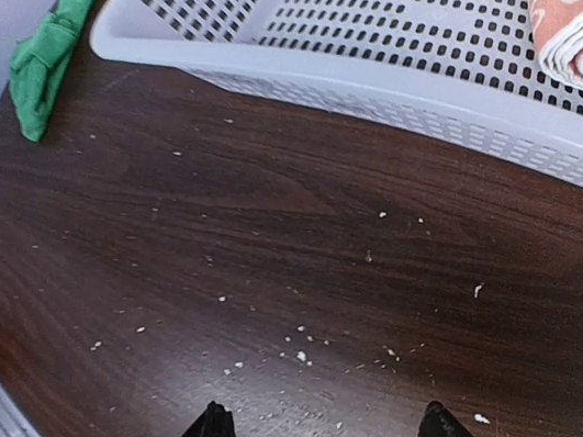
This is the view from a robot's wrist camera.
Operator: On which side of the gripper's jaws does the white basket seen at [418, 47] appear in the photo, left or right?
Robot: right
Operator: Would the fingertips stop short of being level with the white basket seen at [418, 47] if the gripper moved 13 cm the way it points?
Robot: yes
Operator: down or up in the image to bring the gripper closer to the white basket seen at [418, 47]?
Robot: up
